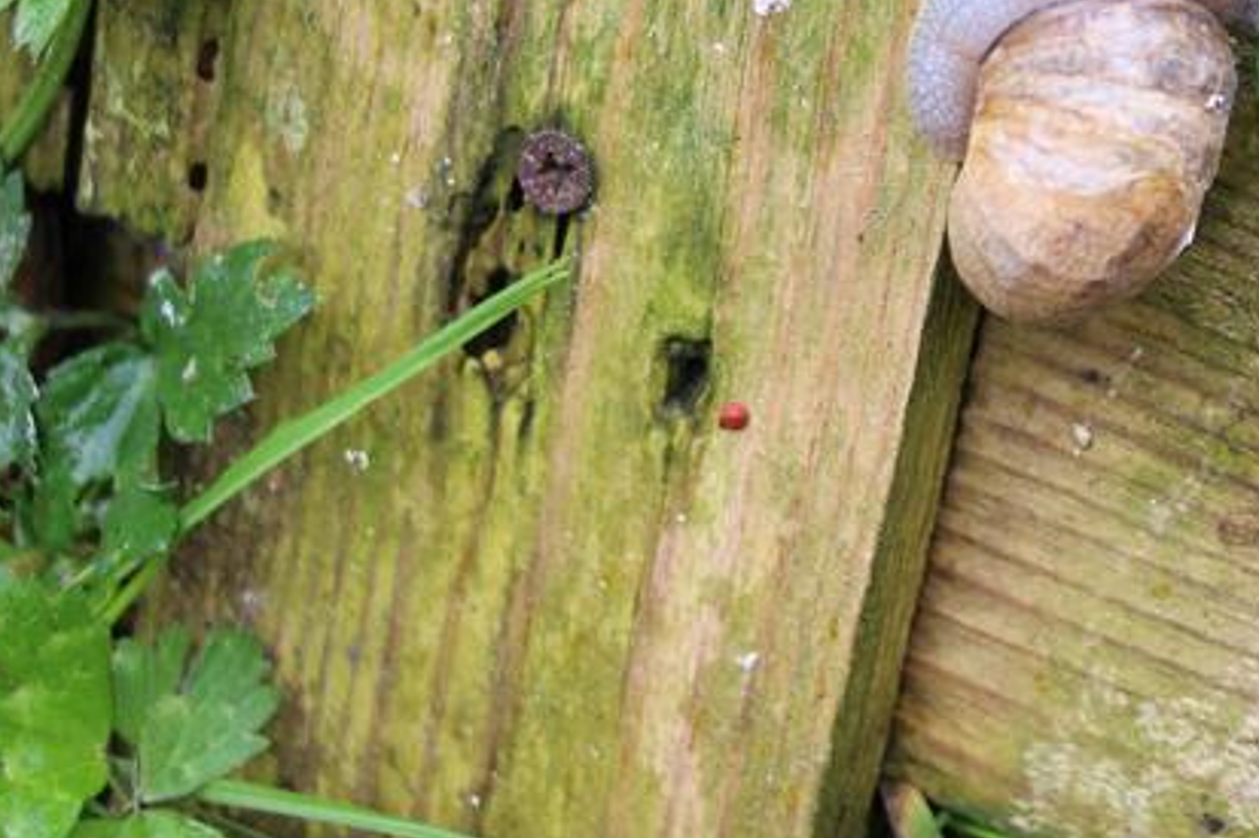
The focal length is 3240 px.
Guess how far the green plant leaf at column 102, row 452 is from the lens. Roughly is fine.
About 342 millimetres.

